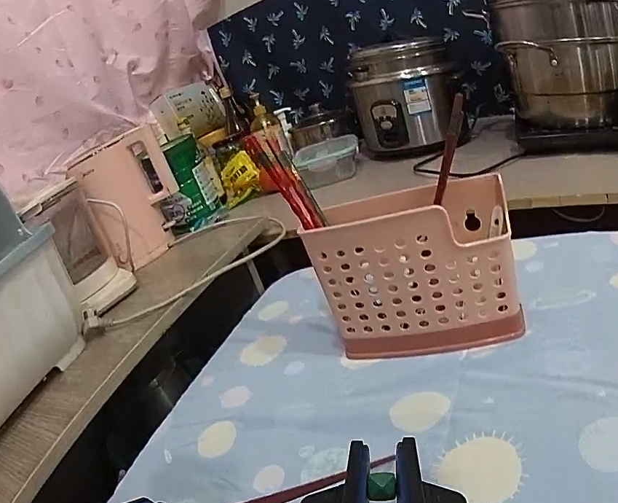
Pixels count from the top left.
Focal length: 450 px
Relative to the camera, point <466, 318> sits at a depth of 0.394m.
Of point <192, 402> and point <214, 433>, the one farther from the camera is point <192, 402>.
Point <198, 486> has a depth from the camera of 0.363m.
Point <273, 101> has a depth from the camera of 1.366m.
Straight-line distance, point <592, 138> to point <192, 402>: 0.776m.
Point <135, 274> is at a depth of 0.804m.
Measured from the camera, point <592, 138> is 0.688m away.
